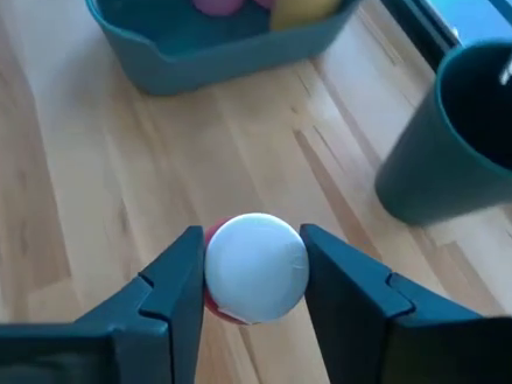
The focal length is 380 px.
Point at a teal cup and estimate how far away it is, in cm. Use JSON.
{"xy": [489, 128], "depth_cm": 22.2}
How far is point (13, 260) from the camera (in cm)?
24.2
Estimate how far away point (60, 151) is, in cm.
27.5
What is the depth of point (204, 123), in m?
0.290
